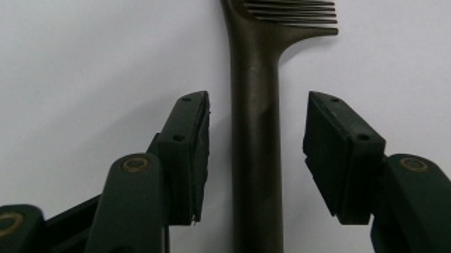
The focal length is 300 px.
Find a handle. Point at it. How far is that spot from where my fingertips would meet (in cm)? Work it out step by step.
Where the fingertips would meet: pixel (265, 123), depth ≈ 11.2 cm
Handle: pixel (257, 239), depth ≈ 10.7 cm
Forward = object depth - fingertip depth = 10.7 - 11.2 = -0.5 cm
Right of the fingertips ≈ -0.3 cm
Down from the fingertips ≈ 4.1 cm
Straight-line distance = √(forward² + right² + down²) = √((-0.5)² + (-0.3)² + 4.1²) = 4.1 cm
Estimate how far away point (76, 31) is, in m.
0.124
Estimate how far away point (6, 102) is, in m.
0.121
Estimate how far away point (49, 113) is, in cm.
12.1
